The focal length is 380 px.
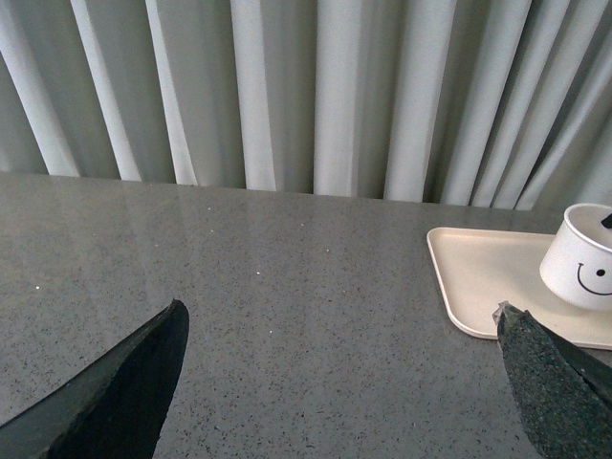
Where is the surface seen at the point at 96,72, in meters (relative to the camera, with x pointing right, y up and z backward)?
(-0.340, 0.265, -0.615)

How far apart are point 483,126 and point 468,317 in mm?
326

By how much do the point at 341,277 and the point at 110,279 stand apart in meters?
0.298

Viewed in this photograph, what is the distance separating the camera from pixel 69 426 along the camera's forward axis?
6.0 centimetres

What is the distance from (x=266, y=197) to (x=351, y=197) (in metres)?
0.156

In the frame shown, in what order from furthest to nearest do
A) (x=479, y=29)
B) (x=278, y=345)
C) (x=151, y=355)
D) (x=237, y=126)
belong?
(x=237, y=126)
(x=479, y=29)
(x=278, y=345)
(x=151, y=355)

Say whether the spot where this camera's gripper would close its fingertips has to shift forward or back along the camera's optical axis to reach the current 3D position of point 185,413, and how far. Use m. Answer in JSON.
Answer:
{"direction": "forward", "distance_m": 0.229}

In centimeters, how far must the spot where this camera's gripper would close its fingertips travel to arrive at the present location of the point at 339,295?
37.1

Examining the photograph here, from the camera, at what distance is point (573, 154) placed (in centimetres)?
62.3

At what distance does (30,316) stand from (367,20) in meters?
0.572

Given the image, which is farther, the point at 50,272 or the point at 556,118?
the point at 556,118

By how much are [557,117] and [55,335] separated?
0.746m

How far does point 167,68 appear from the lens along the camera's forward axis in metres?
0.583

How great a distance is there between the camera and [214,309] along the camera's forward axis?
0.442 m

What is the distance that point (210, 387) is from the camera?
1.159ft

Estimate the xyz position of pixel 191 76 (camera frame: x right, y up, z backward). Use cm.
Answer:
(-18.2, 25.4, -61.0)

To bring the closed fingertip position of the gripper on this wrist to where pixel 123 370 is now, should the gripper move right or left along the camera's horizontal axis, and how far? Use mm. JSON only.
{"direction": "left", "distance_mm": 43}

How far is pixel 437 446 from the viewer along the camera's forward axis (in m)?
0.312

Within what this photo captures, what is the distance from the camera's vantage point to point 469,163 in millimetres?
642

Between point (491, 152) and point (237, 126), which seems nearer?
point (491, 152)

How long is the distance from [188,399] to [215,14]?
544 mm

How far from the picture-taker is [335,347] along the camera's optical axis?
1.305ft

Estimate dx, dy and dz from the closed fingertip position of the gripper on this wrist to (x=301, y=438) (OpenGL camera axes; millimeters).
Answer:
(-12, -147, -212)

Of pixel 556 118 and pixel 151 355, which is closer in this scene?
pixel 151 355

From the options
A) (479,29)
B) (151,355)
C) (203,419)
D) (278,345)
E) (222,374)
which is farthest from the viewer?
(479,29)

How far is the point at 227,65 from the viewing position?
62.6 cm

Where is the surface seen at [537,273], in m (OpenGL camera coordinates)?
(0.316, -0.051, -0.514)
